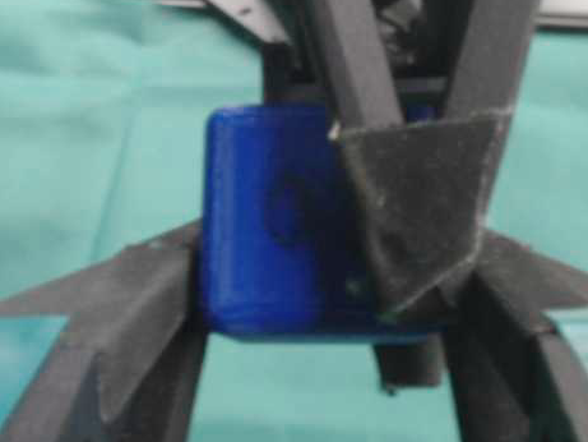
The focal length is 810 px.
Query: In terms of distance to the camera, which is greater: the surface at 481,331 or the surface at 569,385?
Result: surface at 481,331
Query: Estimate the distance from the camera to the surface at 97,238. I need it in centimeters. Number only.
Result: 51.5
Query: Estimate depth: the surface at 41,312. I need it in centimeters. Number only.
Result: 10.2
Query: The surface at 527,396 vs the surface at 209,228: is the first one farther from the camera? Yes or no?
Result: no
